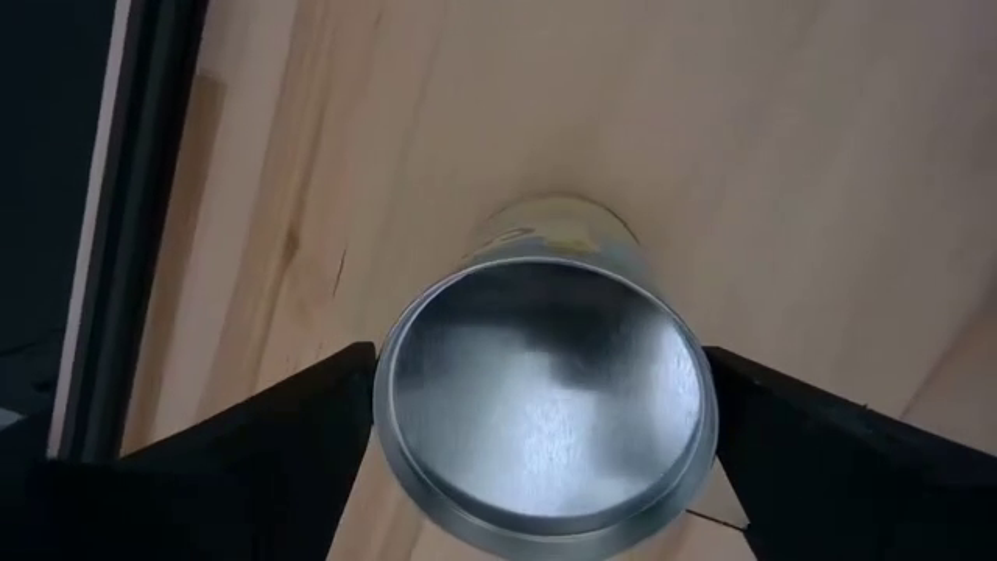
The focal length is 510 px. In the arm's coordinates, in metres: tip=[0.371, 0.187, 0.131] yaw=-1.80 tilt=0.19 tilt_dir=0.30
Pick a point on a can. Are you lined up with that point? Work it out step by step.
Can: pixel (542, 401)
Spot straight below the gripper: (548, 373)
Error right in the image ~ -0.001 m
Error up in the image ~ -0.003 m
Image right, in the arm's axes = (cos(yaw), sin(yaw)) = (cos(-1.80), sin(-1.80)) = (-0.227, -0.974)
Image up, in the arm's axes = (-sin(yaw), cos(yaw)) = (0.974, -0.227)
Move = error right * image right + error up * image up = -0.001 * (-0.227, -0.974) + (-0.003) * (0.974, -0.227) = (-0.003, 0.002) m
Target = tip + move = (0.371, 0.187) + (-0.003, 0.002) = (0.368, 0.189) m
Length of the move = sqrt((-0.003)**2 + 0.002**2) = 0.004 m
Lined up (within 0.02 m)? 0.004 < 0.02, so yes
